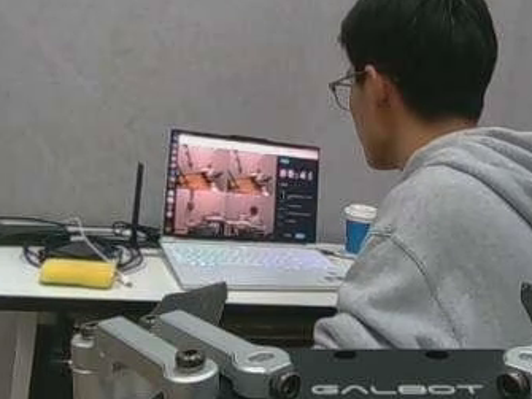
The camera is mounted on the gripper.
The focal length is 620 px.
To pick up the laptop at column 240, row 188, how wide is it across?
The width across the laptop at column 240, row 188 works out to 34.1 cm.
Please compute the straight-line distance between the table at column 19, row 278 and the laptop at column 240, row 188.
The laptop at column 240, row 188 lies at a distance from the table at column 19, row 278 of about 48.3 cm.
